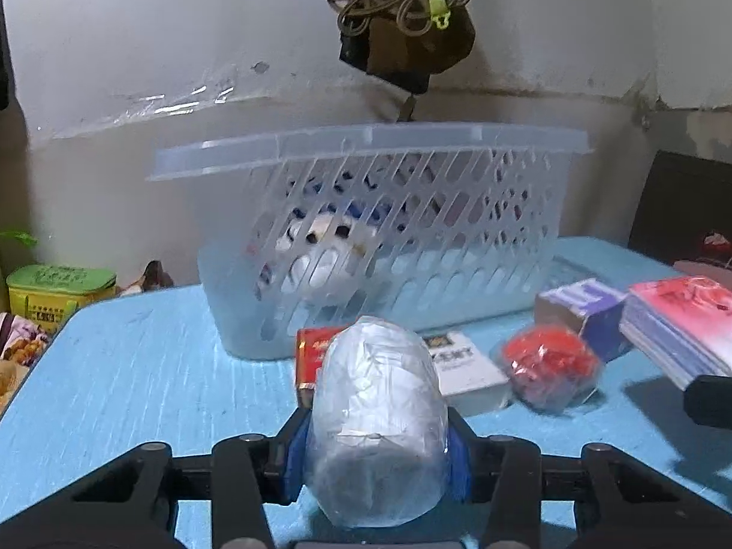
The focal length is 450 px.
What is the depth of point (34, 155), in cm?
81.6
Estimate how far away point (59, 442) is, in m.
0.186
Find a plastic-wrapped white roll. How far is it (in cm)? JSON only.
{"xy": [376, 468], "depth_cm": 11.3}
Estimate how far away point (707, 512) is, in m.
0.054
